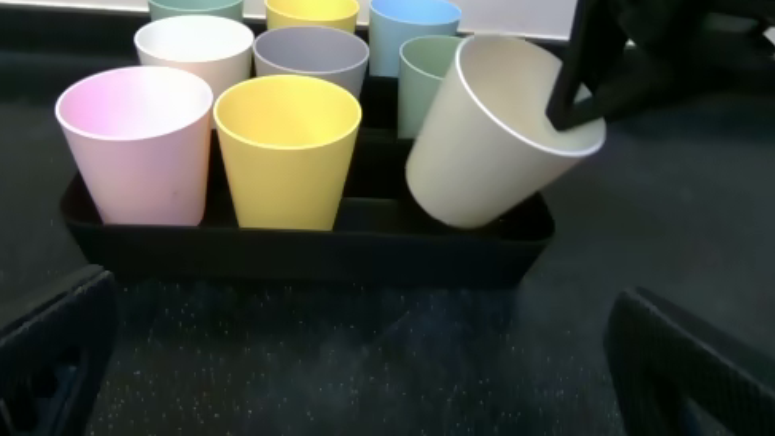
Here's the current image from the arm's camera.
Distance the end effector must still advance to draw even with the yellow cup at pixel (288, 116) in cm?

20.1 cm

Determine whether the gripper is lined up with the white cup at pixel (490, 155) to a tolerance of 5 cm. Reply YES or NO.

NO

Tell me which way, left or right, the TCP should go for the yellow cup at pixel (288, 116).

left

Along the direction of approach, how far does the pink cup at pixel (132, 112) lie ahead of the tips in cm?

19.0 cm

How far to the left or right of where the gripper is pointing is the pink cup at pixel (132, 112) in cm?

left: 12.6 cm

